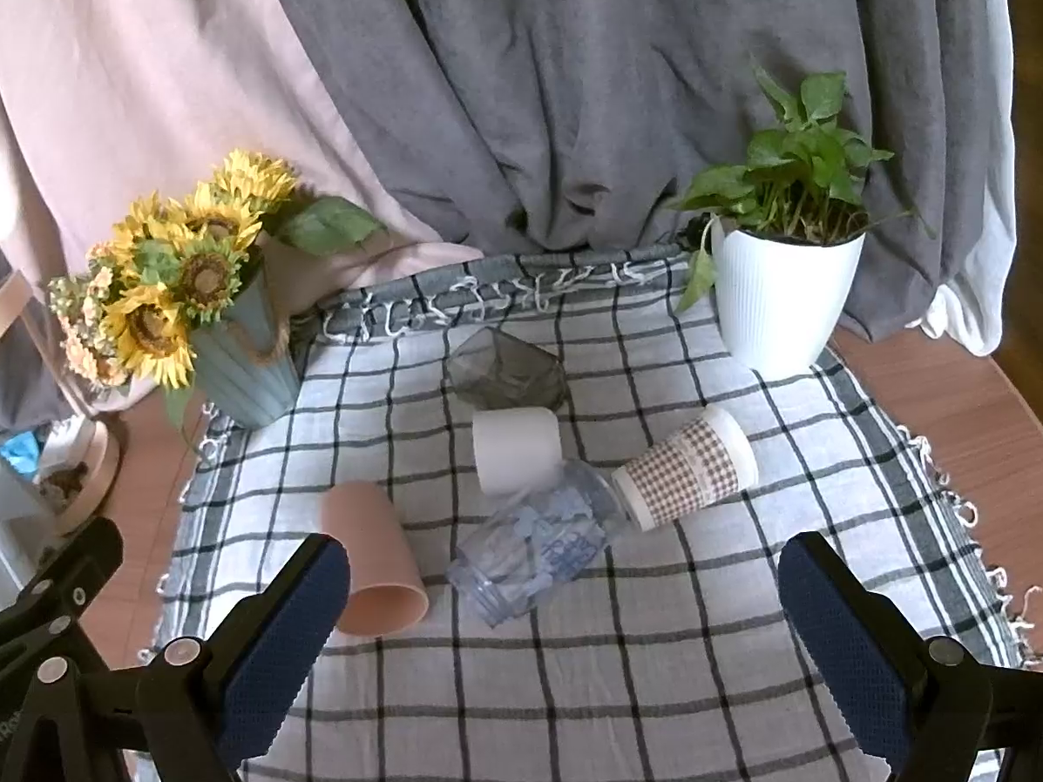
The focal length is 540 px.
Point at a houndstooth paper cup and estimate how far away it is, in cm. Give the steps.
Location: (707, 461)
Edges: (626, 503), (746, 437)
Apparent span = √((746 - 626)² + (503 - 437)²) = 137 px
Physical span ≈ 10.1 cm
Distance = focal length · physical span / apparent span = 540 · 10.1 / 137 = 39.8 cm
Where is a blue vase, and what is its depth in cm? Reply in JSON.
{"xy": [247, 374], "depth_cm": 49.3}
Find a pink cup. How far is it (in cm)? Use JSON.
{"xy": [363, 511], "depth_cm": 38.1}
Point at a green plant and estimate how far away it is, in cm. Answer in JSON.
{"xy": [789, 162], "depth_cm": 34.7}
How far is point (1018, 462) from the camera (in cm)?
38.5
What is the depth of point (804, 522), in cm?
39.1
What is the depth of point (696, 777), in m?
0.27
